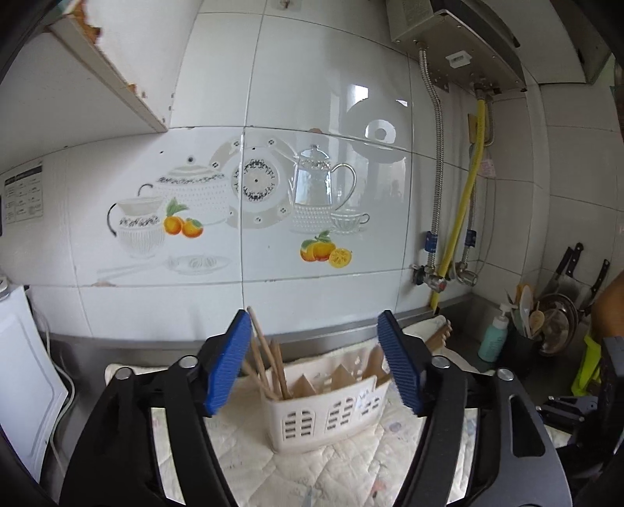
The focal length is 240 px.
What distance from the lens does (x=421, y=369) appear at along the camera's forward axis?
0.246ft

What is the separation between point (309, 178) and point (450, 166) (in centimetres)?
36.6

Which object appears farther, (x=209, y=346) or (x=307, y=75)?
(x=307, y=75)

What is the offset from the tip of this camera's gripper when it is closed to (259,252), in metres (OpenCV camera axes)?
(-0.089, -0.034, 0.255)

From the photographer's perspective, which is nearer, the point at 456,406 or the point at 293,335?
the point at 456,406

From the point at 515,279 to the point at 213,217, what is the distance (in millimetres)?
736

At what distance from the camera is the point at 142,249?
313 mm

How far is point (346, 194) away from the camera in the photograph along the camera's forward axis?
415 millimetres

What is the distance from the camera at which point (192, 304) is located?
0.363m

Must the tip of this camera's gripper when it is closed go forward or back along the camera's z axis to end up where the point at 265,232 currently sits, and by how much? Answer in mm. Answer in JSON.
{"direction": "forward", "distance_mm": 251}

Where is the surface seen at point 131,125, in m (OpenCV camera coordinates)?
(-0.246, -0.170, 0.218)

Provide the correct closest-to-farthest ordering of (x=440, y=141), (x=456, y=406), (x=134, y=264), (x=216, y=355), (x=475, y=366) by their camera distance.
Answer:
(x=456, y=406) → (x=216, y=355) → (x=134, y=264) → (x=440, y=141) → (x=475, y=366)

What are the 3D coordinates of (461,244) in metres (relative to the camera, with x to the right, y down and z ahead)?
(0.372, -0.020, 0.526)

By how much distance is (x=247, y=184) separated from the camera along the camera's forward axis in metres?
0.352

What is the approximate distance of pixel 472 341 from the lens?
0.566 m

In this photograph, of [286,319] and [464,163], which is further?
[464,163]

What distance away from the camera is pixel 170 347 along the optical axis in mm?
345

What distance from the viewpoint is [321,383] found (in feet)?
1.075

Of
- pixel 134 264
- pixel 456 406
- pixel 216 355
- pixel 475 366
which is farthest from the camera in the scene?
pixel 475 366

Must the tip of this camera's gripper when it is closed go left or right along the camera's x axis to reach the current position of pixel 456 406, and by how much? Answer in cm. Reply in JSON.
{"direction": "right", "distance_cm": 4.5}

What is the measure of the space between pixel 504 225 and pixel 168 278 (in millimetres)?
804

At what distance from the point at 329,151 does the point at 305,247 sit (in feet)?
0.556

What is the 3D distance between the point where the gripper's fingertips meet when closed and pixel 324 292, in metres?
0.319

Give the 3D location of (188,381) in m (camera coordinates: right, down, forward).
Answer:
(-0.045, 0.046, 0.068)

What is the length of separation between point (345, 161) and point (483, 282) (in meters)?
0.560

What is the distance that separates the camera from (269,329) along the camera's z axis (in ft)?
1.393

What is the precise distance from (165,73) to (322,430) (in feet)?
1.788
